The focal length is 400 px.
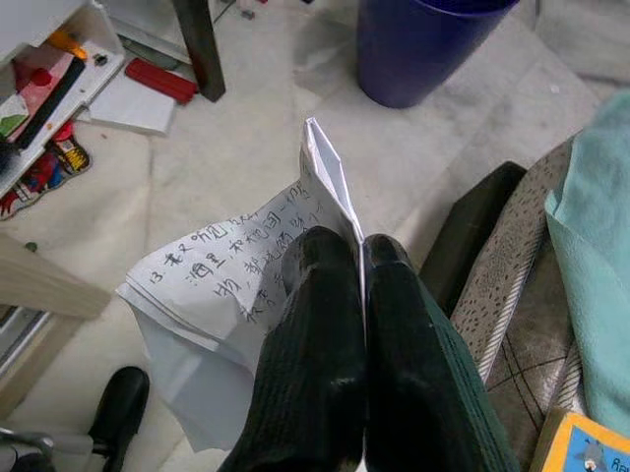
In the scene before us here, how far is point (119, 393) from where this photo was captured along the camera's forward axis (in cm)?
63.1

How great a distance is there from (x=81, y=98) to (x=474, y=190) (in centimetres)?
75.9

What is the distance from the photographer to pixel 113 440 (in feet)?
1.979

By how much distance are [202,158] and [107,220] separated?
211mm

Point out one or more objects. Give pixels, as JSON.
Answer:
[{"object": "bin", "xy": [422, 44]}]

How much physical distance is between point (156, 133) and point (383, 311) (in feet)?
2.694

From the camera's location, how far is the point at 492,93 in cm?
92.9

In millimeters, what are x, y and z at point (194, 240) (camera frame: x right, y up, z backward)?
(-39, -3, -130)

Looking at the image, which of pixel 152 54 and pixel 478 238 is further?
pixel 152 54

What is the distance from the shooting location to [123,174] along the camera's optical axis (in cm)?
77.1

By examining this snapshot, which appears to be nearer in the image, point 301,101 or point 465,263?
point 465,263

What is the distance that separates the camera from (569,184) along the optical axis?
1.343 feet

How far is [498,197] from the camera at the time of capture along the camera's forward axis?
63.2 cm

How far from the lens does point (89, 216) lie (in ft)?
2.423

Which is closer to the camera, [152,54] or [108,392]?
[108,392]

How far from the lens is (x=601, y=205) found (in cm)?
36.8

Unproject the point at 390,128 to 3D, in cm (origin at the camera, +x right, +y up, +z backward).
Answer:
(16.8, 22.9, -87.9)

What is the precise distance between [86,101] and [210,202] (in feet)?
0.988
